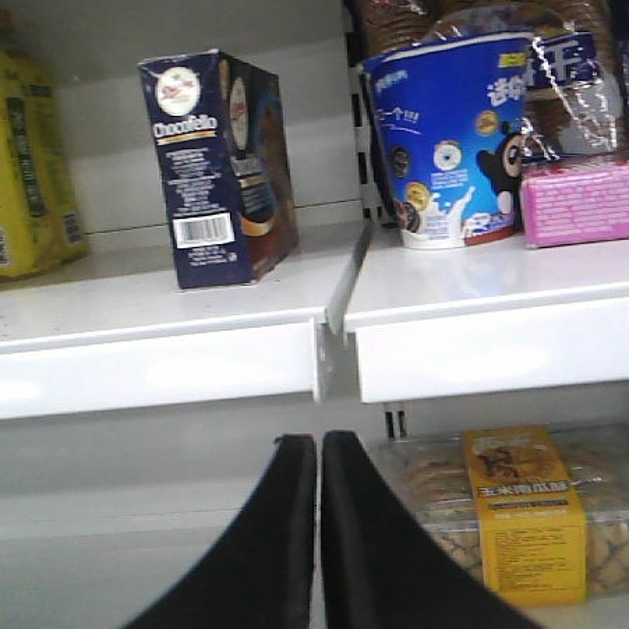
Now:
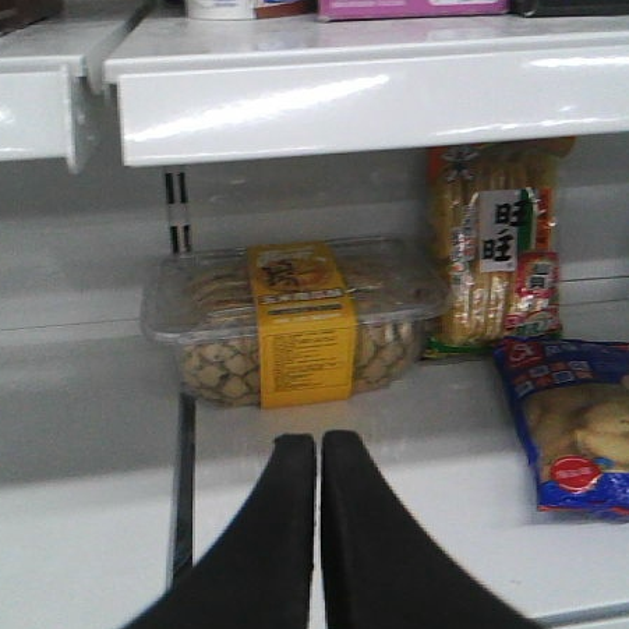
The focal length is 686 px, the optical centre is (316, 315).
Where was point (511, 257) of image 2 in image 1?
out of view
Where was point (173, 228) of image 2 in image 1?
[388, 413]
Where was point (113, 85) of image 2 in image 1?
[351, 334]
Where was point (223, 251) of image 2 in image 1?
[439, 437]
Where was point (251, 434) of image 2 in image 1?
out of view
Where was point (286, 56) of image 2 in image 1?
[501, 302]
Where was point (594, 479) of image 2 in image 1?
out of view
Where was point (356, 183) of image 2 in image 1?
hidden
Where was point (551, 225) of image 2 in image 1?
out of view
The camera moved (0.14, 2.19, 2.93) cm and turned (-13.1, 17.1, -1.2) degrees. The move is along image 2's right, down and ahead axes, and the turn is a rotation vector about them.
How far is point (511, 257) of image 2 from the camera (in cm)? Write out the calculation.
In image 1: out of view, so can't triangulate
Depth by eye ≈ 60.1 cm
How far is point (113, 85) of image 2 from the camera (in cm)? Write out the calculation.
In image 1: (351, 334)
Lens distortion: small
Corrected for the turn = (351, 334) rotated by (13.1, -17.1, 1.2) degrees = (142, 171)
Disparity in y = 171 - 85 = 86 px
Pixels from centre = 171 - 315 = -144 px
Depth = (focal length · move down - pixels from centre · move ahead) / disparity = (686 · 2.19 - (-144) · 2.93) / 86 = (1502.34 - (-421.92)) / 86 = 1924.26 / 86 = 22.4 cm
